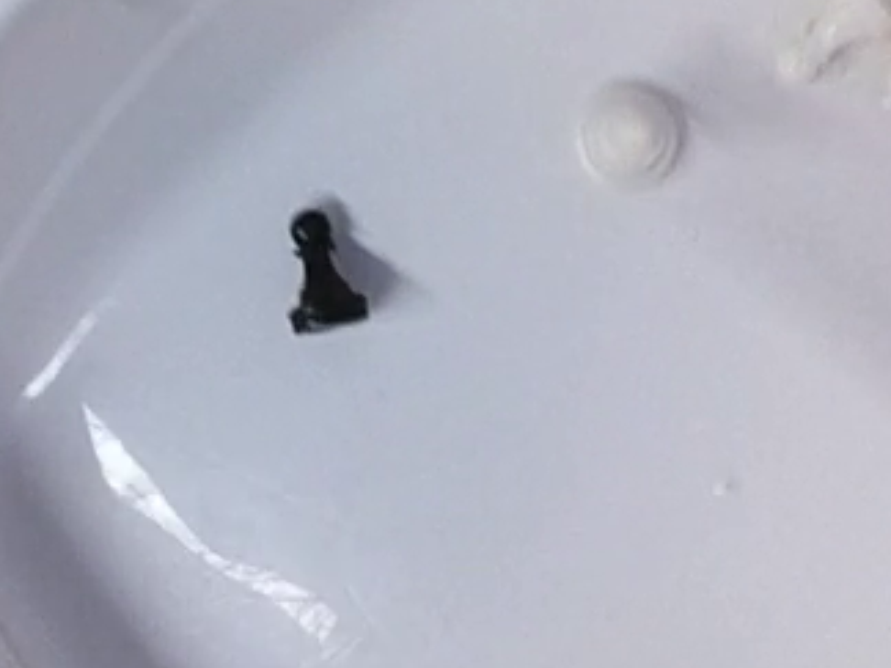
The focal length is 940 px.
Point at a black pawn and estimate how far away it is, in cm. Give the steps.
Position in the image: (331, 303)
Opposite edges: (328, 218), (328, 328)
Size in pixels = 328 - 218 = 110 px
Real size ~ 2.2 cm
Depth = focal length * real size / size in pixels = 940 * 2.2 / 110 = 18.8 cm
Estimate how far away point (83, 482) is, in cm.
20.7
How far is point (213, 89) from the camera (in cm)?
17.2
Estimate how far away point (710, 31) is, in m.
0.168
